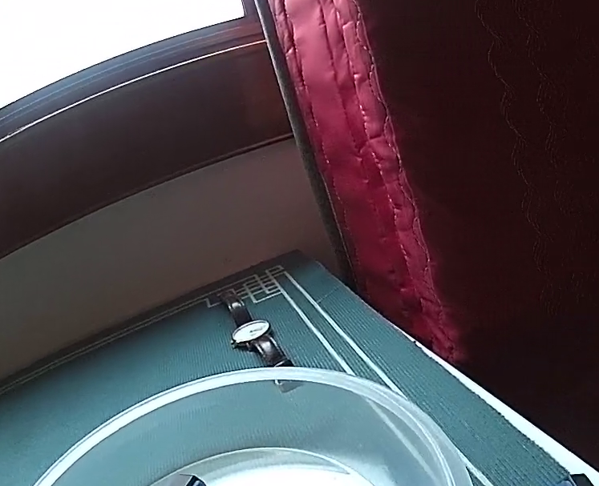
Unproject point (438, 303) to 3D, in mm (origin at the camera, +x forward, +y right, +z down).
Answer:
(302, 87, 38)

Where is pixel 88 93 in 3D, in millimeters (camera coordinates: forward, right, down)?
(542, -257, -189)

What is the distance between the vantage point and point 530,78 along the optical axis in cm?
26.9

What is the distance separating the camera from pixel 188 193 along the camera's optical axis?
502 millimetres

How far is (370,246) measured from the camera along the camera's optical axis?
1.270 ft

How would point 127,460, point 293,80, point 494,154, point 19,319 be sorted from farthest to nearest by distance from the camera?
point 19,319 → point 293,80 → point 494,154 → point 127,460

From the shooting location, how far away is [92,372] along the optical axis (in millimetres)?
410

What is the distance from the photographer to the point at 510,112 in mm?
272

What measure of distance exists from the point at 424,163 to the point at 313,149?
0.545 ft

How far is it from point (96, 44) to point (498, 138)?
53.3 cm

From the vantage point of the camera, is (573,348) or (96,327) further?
(96,327)

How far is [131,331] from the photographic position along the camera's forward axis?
0.47m

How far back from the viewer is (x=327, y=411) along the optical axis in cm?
23.5

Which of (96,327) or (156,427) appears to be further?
(96,327)

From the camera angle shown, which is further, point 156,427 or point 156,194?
point 156,194

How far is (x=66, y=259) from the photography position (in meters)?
0.48

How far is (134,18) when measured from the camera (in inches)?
23.15

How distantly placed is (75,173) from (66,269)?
98mm

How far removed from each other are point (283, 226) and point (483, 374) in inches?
11.40

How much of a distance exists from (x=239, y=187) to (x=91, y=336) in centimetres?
22.1

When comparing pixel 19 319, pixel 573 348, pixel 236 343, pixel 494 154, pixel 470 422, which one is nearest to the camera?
pixel 470 422

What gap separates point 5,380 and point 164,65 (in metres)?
0.40

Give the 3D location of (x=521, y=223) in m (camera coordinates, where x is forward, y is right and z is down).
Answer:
(0.286, 0.137, -0.016)
